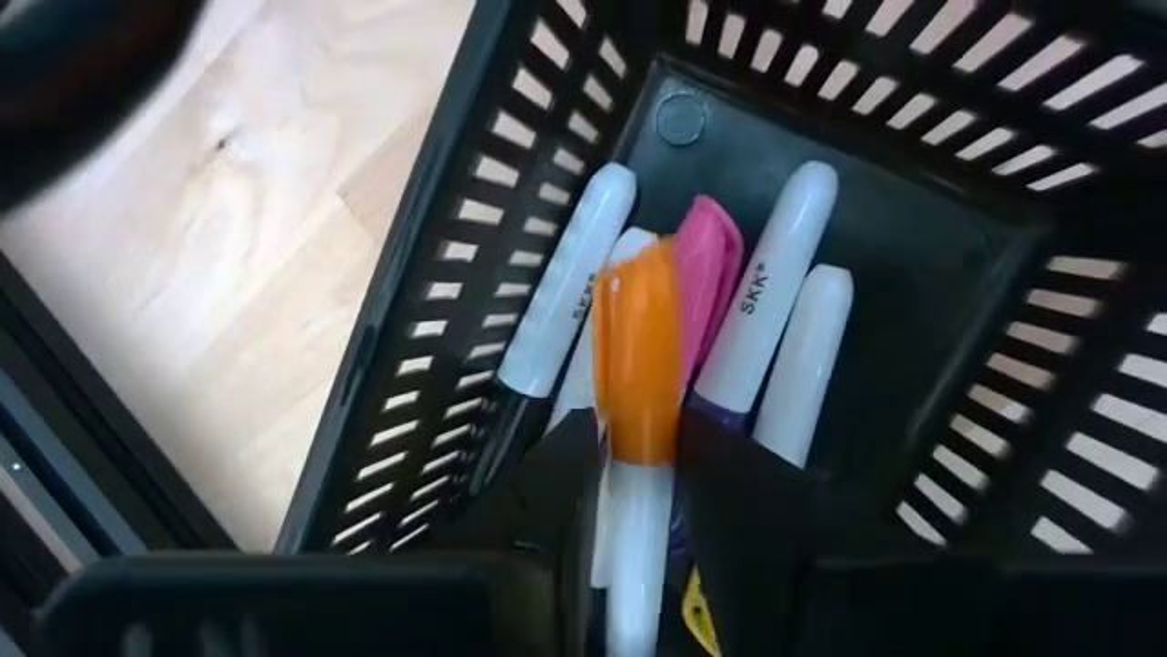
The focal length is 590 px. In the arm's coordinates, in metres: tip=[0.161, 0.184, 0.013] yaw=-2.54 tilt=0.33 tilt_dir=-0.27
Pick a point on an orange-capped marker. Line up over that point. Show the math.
Orange-capped marker: at (637, 411)
Spot straight below the gripper: (641, 437)
Error right in the picture ≈ 0.001 m
Error up in the picture ≈ 0.008 m
Picture right, in the arm's axes = (cos(yaw), sin(yaw)) = (cos(-2.54), sin(-2.54)) = (-0.824, -0.566)
Picture up, in the arm's axes = (-sin(yaw), cos(yaw)) = (0.566, -0.824)
Move = error right × picture right + error up × picture up = 0.001 × (-0.824, -0.566) + 0.008 × (0.566, -0.824) = (0.004, -0.007) m
Goal = tip + move = (0.161, 0.184) + (0.004, -0.007) = (0.165, 0.177) m
Distance to move = √(0.004² + (-0.007)²) = 0.008 m
Lined up before moving (within 0.02 m)? 0.008 < 0.02, so yes
